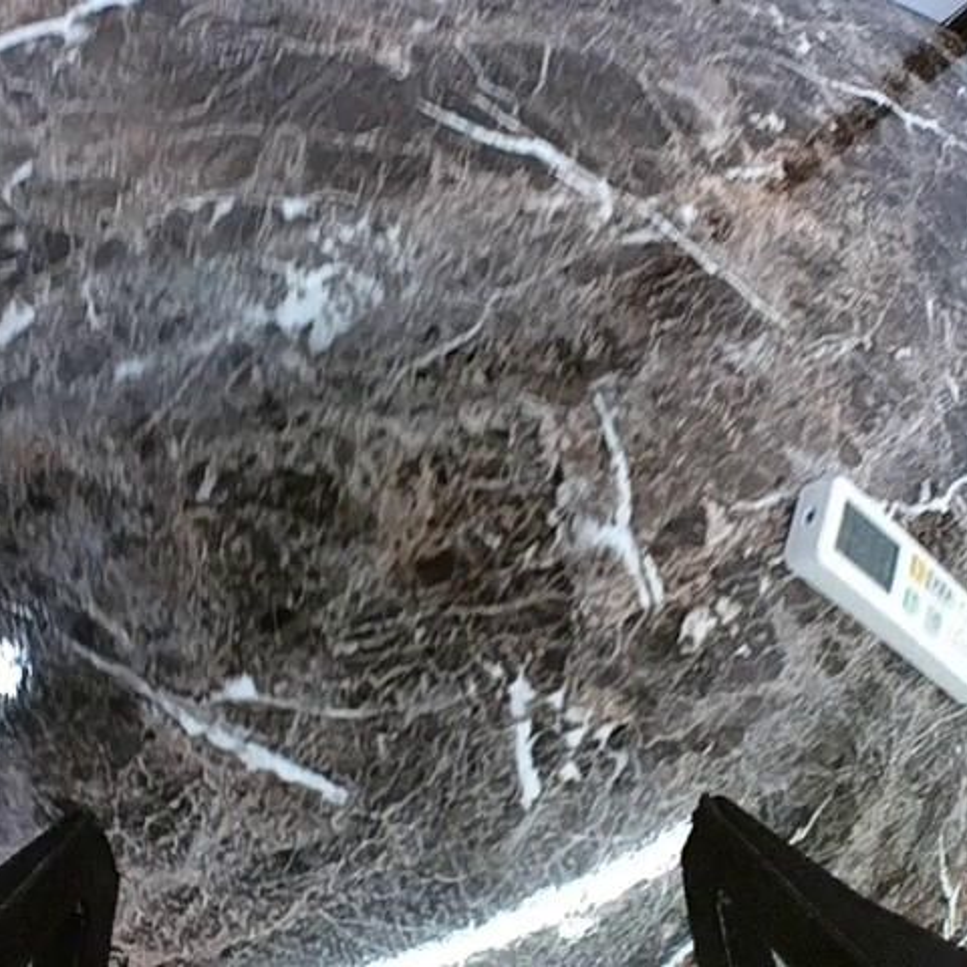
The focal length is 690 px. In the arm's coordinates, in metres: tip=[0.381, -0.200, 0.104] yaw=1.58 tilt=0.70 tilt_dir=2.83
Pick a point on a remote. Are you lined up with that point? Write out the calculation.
Remote: pixel (849, 548)
Going straight down, the gripper lands at: (318, 763)
Error right in the picture: about 0.183 m
Error up in the picture: about 0.054 m
Picture right, in the arm's axes = (cos(yaw), sin(yaw)) = (cos(1.58), sin(1.58)) = (-0.009, 1.000)
Picture up, in the arm's axes = (-sin(yaw), cos(yaw)) = (-1.000, -0.009)
Move = error right * picture right + error up * picture up = 0.183 * (-0.009, 1.000) + 0.054 * (-1.000, -0.009) = (-0.056, 0.183) m
Target = tip + move = (0.381, -0.200) + (-0.056, 0.183) = (0.325, -0.017) m
Length of the move = sqrt((-0.056)^2 + 0.183^2) = 0.191 m
Lined up (within 0.02 m)? 0.191 >= 0.02, so no
